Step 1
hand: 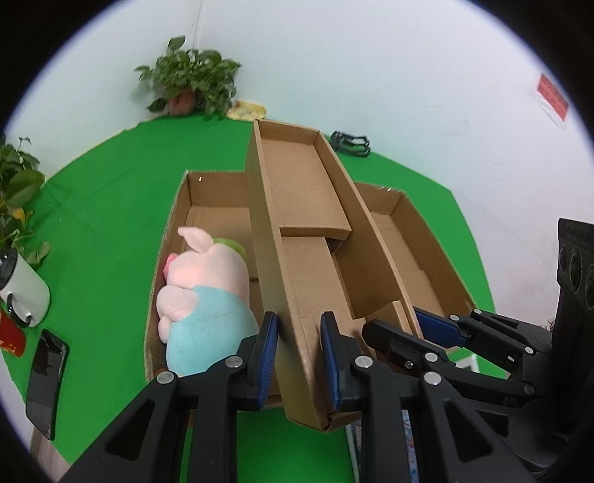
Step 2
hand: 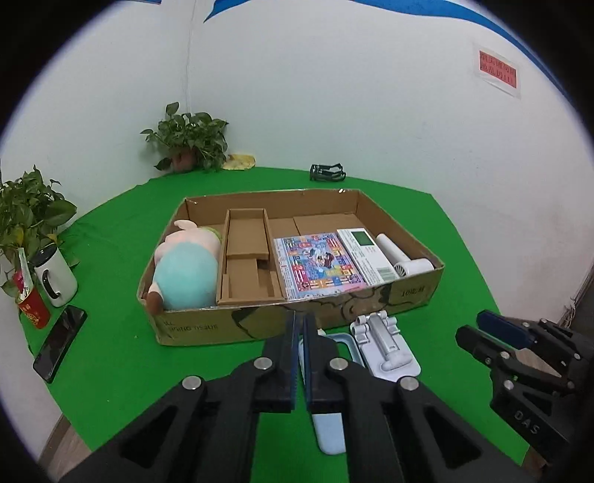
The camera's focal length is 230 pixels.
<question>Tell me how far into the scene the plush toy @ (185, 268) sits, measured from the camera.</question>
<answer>25.5 centimetres.</answer>
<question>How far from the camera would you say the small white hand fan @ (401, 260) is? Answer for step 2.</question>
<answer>37.7 centimetres.</answer>
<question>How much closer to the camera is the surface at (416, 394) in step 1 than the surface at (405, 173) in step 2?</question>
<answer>91.8 centimetres.</answer>
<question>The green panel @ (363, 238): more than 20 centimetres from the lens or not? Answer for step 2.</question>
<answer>Yep.</answer>
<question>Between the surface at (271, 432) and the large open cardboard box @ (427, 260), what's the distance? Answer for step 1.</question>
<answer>40.1 centimetres.</answer>
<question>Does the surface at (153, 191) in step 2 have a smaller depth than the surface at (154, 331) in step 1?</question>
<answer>Nope.</answer>
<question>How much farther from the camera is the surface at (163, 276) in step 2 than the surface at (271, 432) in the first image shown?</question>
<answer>3.6 centimetres.</answer>
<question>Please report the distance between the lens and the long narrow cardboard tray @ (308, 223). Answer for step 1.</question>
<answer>18.8 centimetres.</answer>
